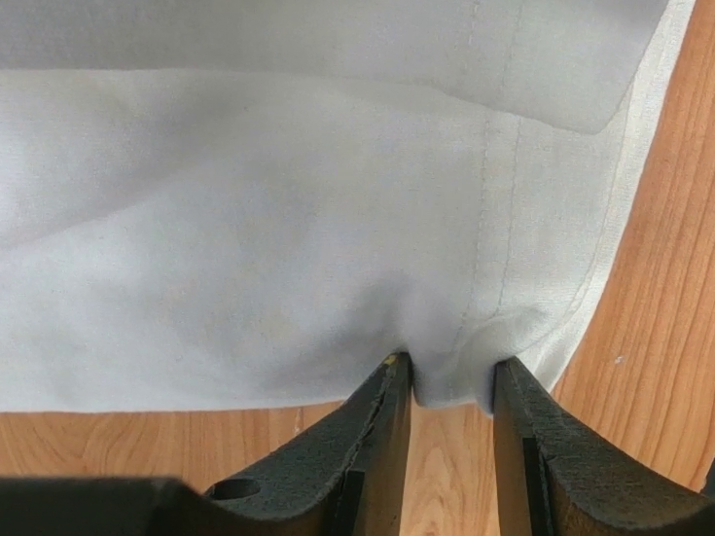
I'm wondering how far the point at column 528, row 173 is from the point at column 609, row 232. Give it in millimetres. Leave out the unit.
24
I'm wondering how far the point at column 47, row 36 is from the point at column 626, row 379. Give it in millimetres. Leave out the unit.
143
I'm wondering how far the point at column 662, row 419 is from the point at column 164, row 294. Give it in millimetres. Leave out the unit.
129
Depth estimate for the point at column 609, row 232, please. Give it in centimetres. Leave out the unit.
13
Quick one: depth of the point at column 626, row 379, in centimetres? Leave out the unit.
15
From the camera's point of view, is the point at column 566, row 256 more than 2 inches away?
Yep
